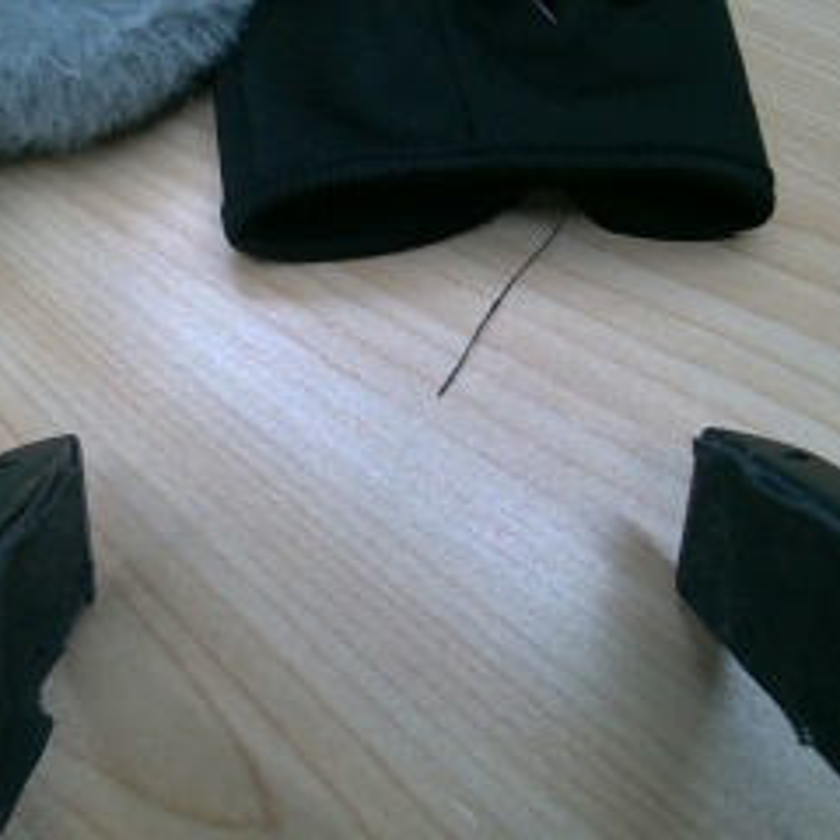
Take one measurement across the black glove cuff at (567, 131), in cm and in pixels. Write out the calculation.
Real size ≈ 8.9 cm
Endpoints: (218, 131), (757, 131)
Size in pixels = 757 - 218 = 539 px
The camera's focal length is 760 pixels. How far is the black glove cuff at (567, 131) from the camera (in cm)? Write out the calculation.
Depth = focal length × real size / size in pixels = 760 × 8.9 / 539 = 12.5 cm
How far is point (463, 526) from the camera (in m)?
0.108
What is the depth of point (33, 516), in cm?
6.8
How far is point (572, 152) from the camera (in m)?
0.117
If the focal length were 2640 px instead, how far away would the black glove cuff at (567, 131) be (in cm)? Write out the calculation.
Depth = focal length × real size / size in pixels = 2640 × 8.9 / 539 = 43.6 cm
